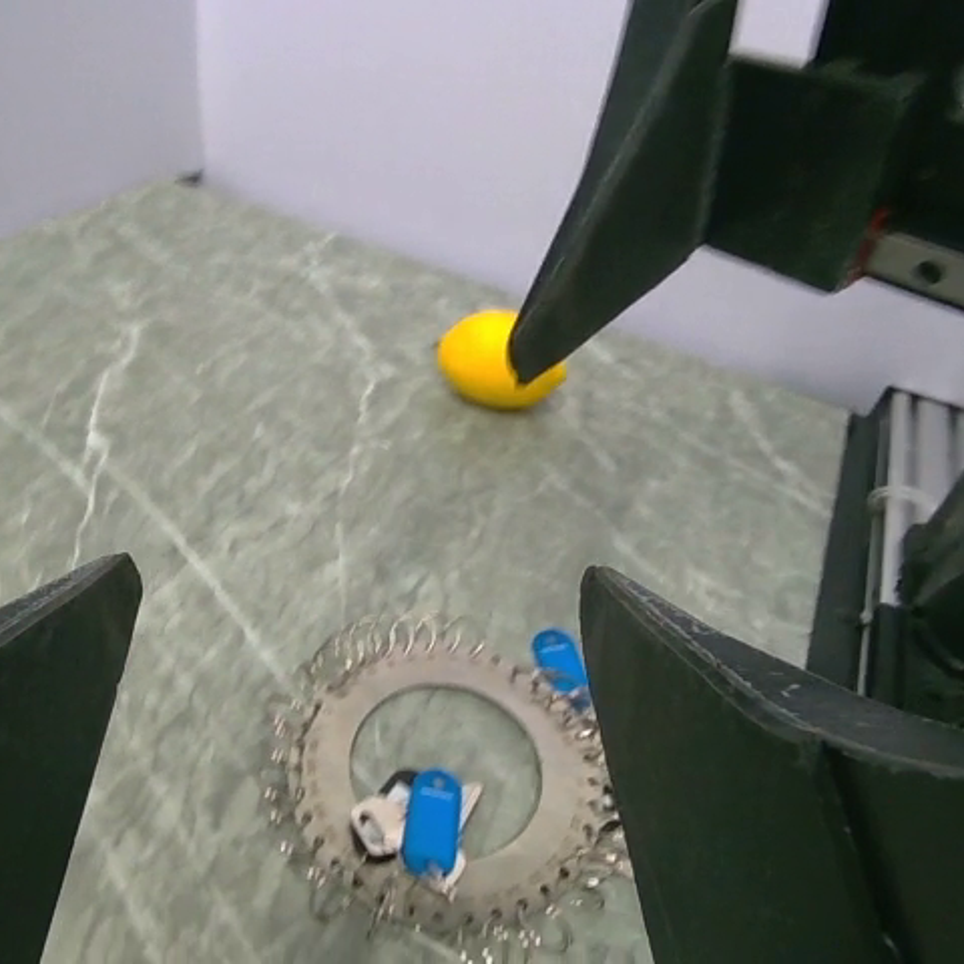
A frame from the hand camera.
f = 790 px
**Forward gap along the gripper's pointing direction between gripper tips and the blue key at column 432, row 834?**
approximately 0.012 meters

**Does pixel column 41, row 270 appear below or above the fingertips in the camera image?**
above

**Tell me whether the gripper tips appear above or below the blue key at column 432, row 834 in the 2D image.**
above

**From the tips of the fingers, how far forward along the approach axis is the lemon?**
approximately 0.327 meters

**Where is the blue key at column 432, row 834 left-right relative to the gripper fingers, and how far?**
right by 0.024 meters

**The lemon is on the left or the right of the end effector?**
right

